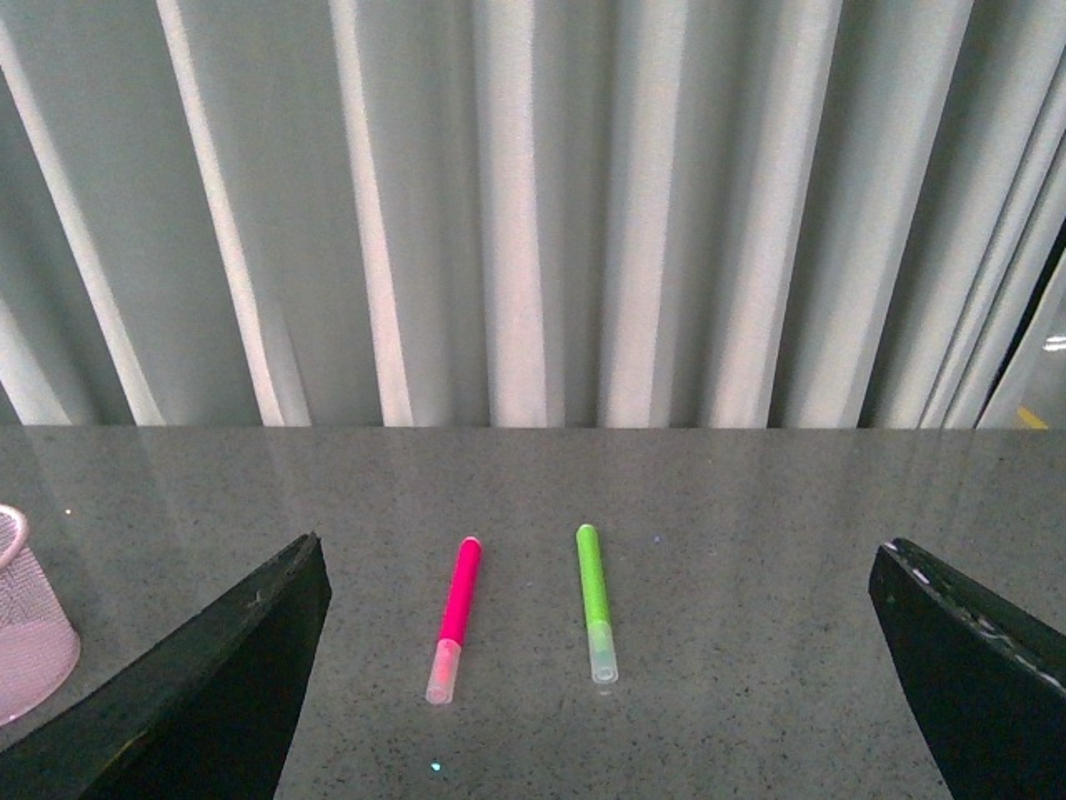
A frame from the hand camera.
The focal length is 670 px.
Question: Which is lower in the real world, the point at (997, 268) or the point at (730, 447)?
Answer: The point at (730, 447).

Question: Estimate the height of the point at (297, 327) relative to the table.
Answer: Approximately 105 mm.

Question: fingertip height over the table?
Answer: Approximately 273 mm.

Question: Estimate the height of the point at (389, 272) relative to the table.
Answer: Approximately 166 mm.

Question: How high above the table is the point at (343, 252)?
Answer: Approximately 174 mm.

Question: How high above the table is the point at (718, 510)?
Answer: Approximately 0 mm.

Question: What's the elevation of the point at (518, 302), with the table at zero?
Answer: Approximately 135 mm.

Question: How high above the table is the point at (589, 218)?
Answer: Approximately 202 mm.

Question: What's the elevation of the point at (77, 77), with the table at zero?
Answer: Approximately 323 mm.

